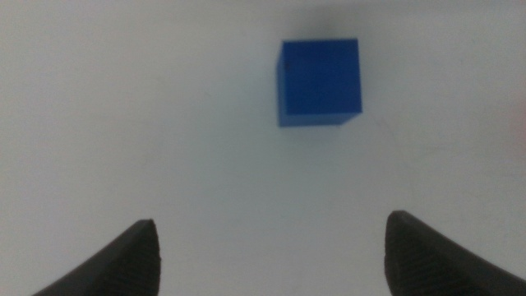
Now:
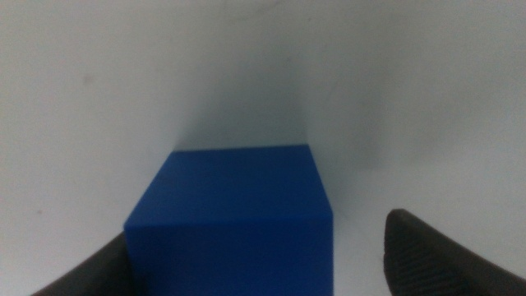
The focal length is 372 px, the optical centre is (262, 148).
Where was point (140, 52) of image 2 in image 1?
[261, 30]
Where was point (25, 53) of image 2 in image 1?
[212, 29]
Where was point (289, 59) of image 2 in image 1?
[324, 35]
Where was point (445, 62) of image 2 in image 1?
[391, 38]
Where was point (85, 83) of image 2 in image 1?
[236, 42]
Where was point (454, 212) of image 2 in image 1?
[409, 108]
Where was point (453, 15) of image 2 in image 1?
[391, 19]
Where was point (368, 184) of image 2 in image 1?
[365, 92]
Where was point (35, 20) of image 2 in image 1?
[219, 17]
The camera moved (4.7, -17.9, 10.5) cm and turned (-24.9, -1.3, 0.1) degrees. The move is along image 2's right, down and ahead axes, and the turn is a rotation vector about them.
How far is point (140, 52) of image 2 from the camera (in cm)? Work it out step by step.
Match in image 1: (261, 30)
Lens distortion: small
Without the rotation = (261, 30) rotated by (24.9, 1.3, -0.1) degrees = (270, -193)
Disparity in y = -193 - 52 = -245 px
Pixels from centre = -193 - 148 = -341 px
Depth = (focal length * move down - pixels from centre * move ahead) / disparity = (372 * (-17.9) - (-341) * 10.5) / (-245) = (-6658.8 - (-3580.5)) / (-245) = -3078.3 / (-245) = 12.6 cm
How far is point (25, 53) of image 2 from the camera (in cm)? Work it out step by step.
Match in image 1: (212, 29)
Lens distortion: small
Without the rotation = (212, 29) rotated by (24.9, 1.3, -0.1) degrees = (207, -194)
Disparity in y = -194 - 53 = -247 px
Pixels from centre = -194 - 148 = -342 px
Depth = (focal length * move down - pixels from centre * move ahead) / disparity = (372 * (-17.9) - (-342) * 10.5) / (-247) = (-6658.8 - (-3591)) / (-247) = -3067.8 / (-247) = 12.4 cm
